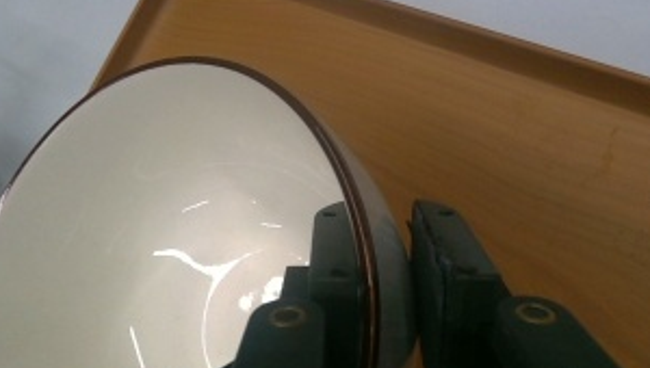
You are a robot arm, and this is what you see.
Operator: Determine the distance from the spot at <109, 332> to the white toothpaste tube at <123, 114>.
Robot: I'd need a view that shows the white toothpaste tube, and this one doesn't.
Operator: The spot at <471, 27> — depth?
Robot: It's 18.5 cm away.
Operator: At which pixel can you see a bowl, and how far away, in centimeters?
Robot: <167, 265>, 14.1 cm
